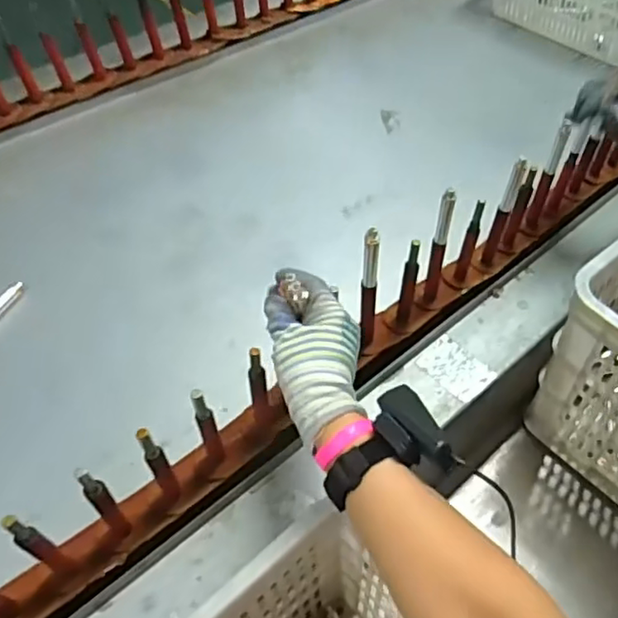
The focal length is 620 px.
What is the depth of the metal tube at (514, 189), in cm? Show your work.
Edge pixels: (523, 159), (504, 212)
Real size ≈ 6.5 cm
Apparent size = √((523 − 504)² + (212 − 159)²) = 56 px
Distance = focal length × real size ÷ apparent size = 620 × 6.5 ÷ 56 = 72.0 cm
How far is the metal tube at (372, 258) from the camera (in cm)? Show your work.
Edge pixels: (373, 228), (369, 288)
Real size ≈ 6.0 cm
Apparent size = √((373 − 369)² + (288 − 228)²) = 60 px
Distance = focal length × real size ÷ apparent size = 620 × 6.0 ÷ 60 = 62.0 cm
